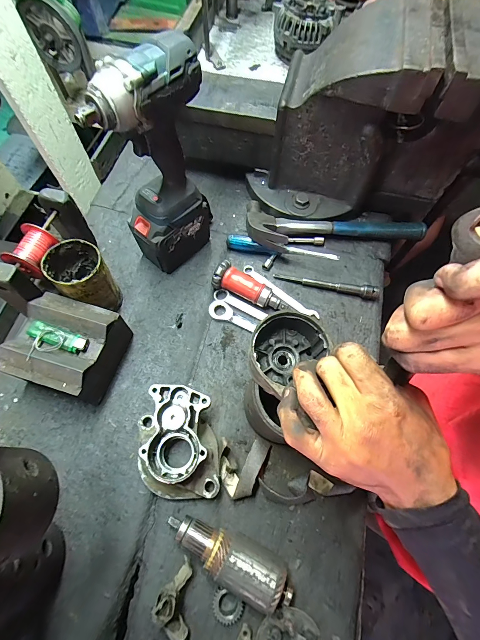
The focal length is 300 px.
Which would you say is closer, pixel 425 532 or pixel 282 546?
pixel 425 532

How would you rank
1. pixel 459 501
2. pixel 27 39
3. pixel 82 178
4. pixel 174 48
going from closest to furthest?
pixel 459 501, pixel 174 48, pixel 27 39, pixel 82 178

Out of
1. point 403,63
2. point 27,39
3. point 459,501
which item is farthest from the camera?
point 27,39

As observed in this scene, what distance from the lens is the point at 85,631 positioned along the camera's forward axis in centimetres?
35.2

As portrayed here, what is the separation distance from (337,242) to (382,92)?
0.239 meters

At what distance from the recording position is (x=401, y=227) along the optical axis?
0.567 m

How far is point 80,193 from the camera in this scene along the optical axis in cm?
74.0

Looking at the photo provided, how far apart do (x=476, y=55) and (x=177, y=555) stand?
0.710 m

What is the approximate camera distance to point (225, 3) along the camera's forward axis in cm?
84.8

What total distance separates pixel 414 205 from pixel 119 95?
0.543m

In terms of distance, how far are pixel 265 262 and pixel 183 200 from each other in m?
0.177

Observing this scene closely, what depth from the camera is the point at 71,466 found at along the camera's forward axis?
415 millimetres

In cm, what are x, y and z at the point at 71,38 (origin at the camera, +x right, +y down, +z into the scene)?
(-36.9, -61.8, 66.5)

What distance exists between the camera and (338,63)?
0.413m

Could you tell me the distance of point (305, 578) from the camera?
1.258 ft

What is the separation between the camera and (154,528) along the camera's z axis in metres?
0.398

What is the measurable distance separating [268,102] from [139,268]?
13.97 inches

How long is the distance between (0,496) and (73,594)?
0.270m

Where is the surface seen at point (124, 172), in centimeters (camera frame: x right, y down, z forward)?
(-24.2, -30.9, 63.6)

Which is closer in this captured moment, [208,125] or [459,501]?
[459,501]

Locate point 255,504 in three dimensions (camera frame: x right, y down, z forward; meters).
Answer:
(0.021, 0.250, 0.411)

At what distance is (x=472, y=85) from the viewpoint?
350 mm

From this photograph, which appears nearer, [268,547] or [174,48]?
[174,48]
